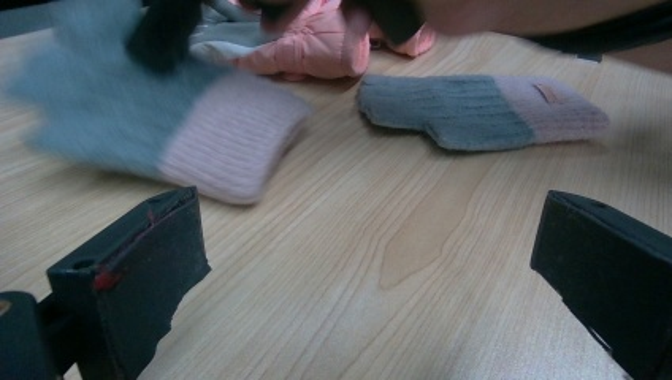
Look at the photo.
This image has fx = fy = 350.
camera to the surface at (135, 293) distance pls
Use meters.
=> about 0.064 m
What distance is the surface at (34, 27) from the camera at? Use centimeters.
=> about 119.8 cm
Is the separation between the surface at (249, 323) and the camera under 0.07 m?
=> no
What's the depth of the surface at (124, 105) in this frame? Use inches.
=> about 7.1 in
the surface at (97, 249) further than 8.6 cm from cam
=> no
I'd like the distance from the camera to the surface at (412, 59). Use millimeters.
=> about 330 mm
